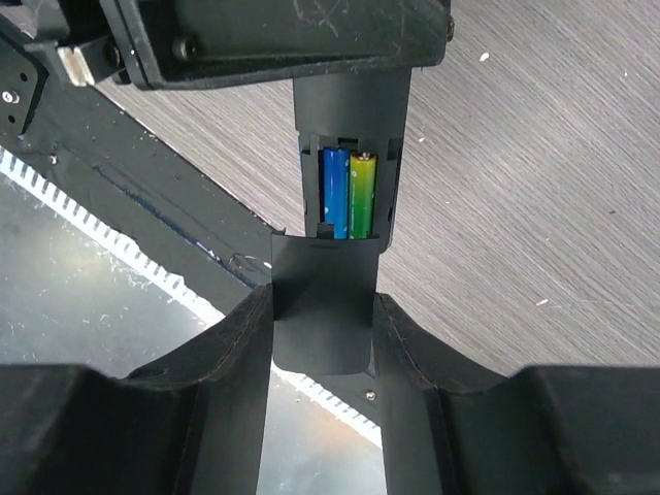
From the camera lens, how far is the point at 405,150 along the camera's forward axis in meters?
0.280

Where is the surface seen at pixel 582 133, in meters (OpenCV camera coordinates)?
(0.159, -0.072, 0.253)

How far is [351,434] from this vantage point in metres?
0.418

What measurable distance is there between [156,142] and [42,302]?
0.242m

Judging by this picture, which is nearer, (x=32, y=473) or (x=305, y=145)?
(x=32, y=473)

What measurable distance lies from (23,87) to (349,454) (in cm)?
45.0

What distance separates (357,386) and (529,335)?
0.161 metres

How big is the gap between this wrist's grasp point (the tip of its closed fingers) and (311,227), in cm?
3.2

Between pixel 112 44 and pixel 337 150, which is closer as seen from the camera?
pixel 112 44

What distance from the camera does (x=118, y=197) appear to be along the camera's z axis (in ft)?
1.128

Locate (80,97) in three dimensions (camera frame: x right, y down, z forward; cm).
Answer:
(-19.5, -11.7, 31.1)

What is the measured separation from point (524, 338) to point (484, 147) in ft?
0.535

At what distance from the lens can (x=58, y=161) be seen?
1.116 ft

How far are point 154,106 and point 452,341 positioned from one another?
0.305 metres

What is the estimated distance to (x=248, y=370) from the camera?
0.090 meters

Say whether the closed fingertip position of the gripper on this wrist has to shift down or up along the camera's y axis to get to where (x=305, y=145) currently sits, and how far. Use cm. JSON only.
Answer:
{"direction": "up", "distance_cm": 5.4}

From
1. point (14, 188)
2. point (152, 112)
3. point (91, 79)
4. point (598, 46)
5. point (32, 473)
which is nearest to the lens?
point (32, 473)

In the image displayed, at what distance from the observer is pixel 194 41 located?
11.4cm

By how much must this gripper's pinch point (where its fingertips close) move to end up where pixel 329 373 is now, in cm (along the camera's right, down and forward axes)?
(0.2, 3.1, 0.5)

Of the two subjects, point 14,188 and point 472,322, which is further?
point 14,188

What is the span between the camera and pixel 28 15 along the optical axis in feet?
0.959

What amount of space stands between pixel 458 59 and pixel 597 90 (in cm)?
8.5

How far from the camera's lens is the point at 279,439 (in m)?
0.444

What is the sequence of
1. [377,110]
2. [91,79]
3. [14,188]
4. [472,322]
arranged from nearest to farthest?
[91,79], [377,110], [472,322], [14,188]

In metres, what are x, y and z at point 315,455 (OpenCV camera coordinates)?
(-0.018, 0.231, 0.445)

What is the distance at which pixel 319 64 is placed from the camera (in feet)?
0.372

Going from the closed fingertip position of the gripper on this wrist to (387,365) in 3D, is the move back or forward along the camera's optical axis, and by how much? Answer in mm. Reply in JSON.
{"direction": "back", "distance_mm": 50}
